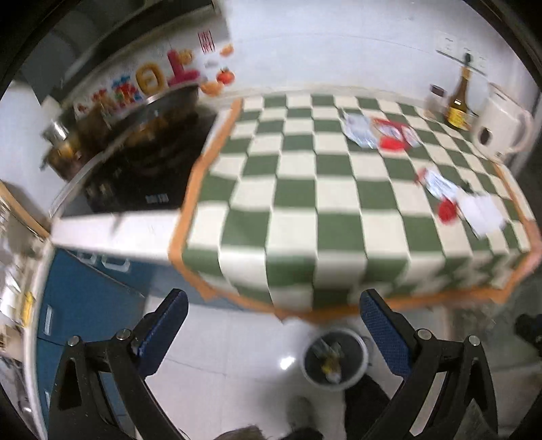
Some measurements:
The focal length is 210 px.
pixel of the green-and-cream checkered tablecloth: 305,190
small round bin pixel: 335,359
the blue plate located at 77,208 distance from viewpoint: Not in the image.
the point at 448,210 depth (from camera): 305 millimetres.
